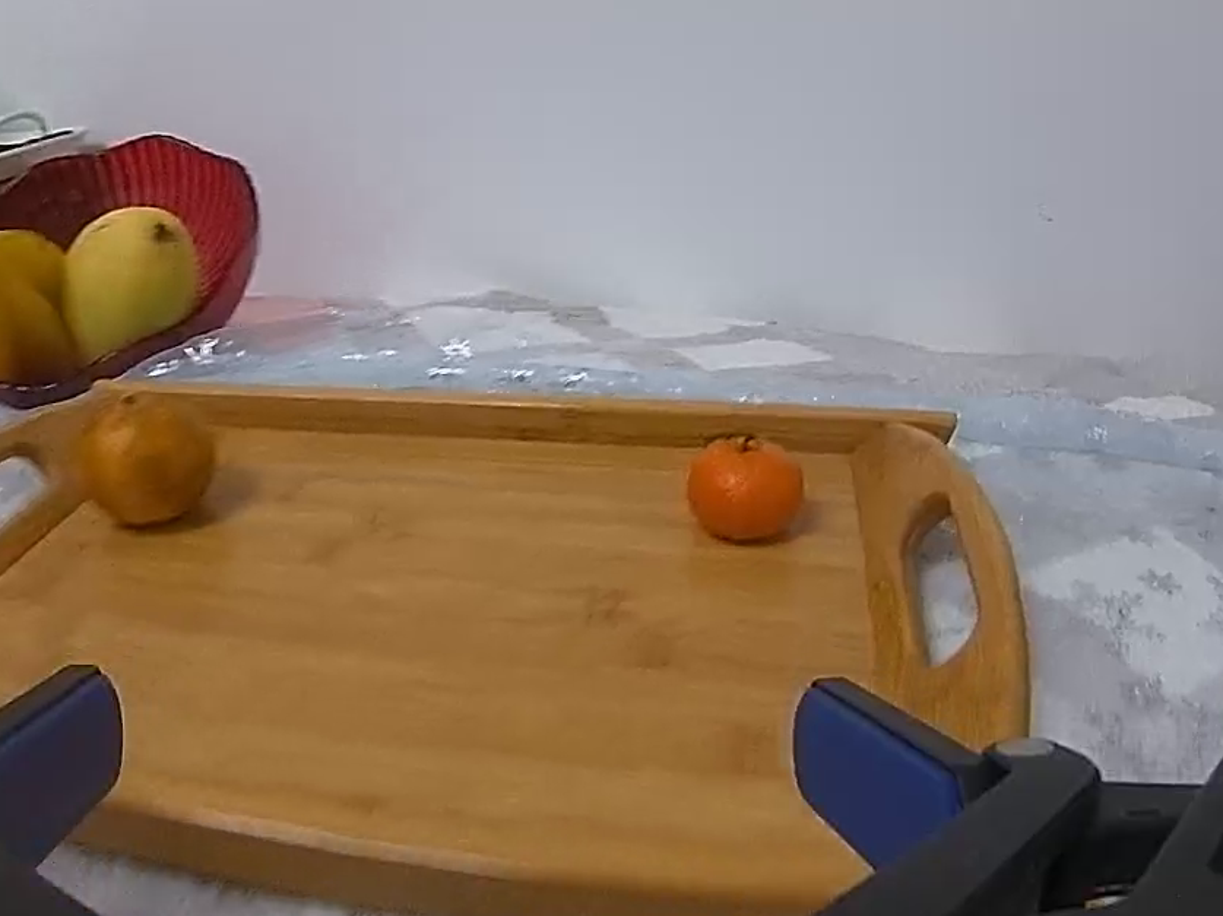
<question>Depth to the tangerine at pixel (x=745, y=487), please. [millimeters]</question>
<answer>~344 mm</answer>
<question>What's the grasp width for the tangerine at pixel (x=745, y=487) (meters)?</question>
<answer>~0.040 m</answer>
